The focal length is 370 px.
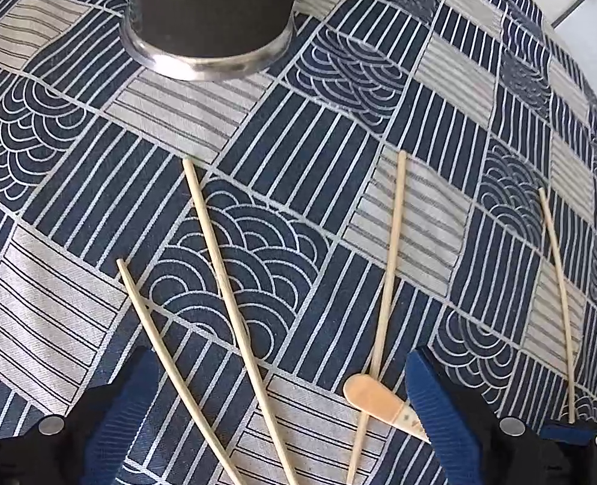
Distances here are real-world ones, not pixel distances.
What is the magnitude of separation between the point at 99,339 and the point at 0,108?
0.157 meters

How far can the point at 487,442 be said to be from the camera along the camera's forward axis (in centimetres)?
6.9

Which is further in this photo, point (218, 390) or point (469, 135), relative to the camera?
point (469, 135)

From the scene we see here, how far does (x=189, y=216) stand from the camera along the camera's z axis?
176 millimetres

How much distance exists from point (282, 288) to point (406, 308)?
2.75 inches

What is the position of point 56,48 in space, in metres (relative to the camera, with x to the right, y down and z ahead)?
(-0.156, -0.129, 0.179)

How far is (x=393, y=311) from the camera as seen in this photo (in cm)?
19.1

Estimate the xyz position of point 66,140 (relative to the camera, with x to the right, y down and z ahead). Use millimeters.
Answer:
(-126, -57, 168)

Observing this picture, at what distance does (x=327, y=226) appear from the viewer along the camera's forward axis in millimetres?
194

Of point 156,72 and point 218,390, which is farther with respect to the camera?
point 156,72

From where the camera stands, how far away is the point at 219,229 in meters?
0.177

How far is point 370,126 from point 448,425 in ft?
0.601

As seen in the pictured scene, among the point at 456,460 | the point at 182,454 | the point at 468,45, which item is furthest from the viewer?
the point at 468,45

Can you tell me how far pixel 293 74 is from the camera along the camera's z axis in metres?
0.217

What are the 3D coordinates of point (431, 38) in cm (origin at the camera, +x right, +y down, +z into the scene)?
(11.5, -17.4, 26.6)

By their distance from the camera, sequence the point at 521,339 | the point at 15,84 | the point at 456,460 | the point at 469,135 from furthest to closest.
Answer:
the point at 469,135 > the point at 521,339 > the point at 15,84 > the point at 456,460

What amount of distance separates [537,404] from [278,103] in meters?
0.267

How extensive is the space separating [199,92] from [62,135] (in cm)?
8.3

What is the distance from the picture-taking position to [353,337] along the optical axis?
0.182m

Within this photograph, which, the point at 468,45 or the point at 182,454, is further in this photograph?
the point at 468,45

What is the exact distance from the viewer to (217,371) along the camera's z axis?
16.0 cm

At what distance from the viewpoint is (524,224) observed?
0.237 metres

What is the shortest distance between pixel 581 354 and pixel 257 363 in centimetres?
26.2
